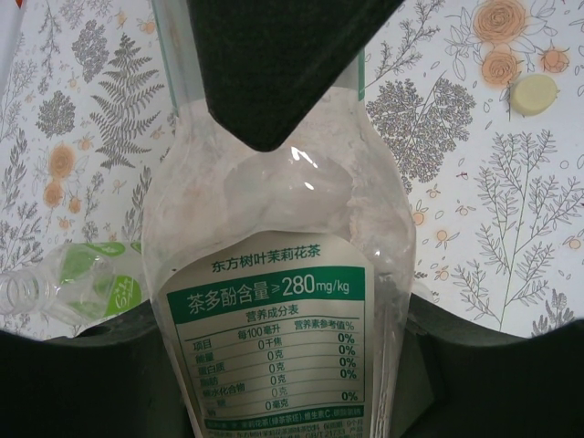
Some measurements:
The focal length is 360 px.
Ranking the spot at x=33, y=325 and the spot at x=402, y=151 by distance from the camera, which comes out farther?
spot at x=33, y=325
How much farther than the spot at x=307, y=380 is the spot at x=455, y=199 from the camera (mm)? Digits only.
226
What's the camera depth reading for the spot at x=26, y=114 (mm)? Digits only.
455
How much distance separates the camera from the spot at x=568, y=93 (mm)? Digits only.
281
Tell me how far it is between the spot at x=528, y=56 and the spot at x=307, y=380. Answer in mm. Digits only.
333
